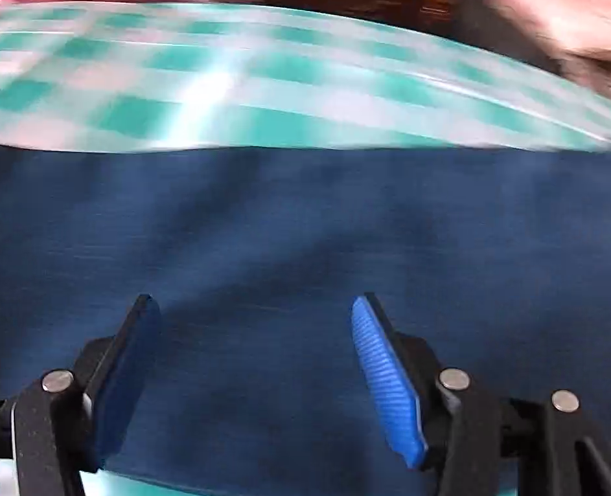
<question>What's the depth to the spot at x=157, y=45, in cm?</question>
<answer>38.1 centimeters</answer>
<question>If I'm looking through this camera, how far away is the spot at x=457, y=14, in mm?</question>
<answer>964 millimeters</answer>
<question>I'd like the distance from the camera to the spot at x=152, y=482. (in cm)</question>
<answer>12.7 centimeters</answer>
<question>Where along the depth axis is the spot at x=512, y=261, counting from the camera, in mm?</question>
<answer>234 millimeters</answer>
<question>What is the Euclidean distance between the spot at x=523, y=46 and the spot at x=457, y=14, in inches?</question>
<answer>11.5 inches</answer>
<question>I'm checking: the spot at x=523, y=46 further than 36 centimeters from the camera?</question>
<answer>yes</answer>
